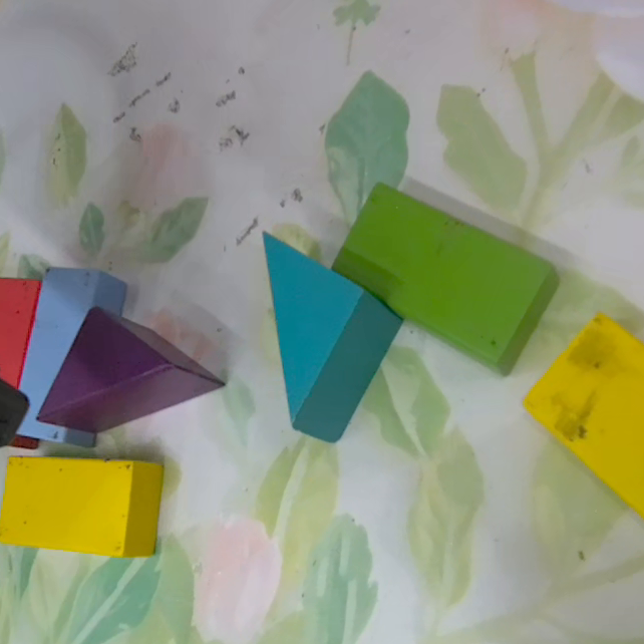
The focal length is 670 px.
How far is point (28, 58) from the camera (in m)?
0.295
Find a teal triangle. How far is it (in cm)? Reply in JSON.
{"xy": [312, 295], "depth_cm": 18.6}
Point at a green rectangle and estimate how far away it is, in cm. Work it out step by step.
Pixel: (446, 275)
Edges: (355, 222), (536, 323)
Apparent size = √((536 - 355)² + (323 - 222)²) = 207 px
Physical size ≈ 6.0 cm
Distance = focal length · physical size / apparent size = 670 · 6.0 / 207 = 19.4 cm
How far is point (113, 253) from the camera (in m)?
0.259
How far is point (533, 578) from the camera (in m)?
0.180
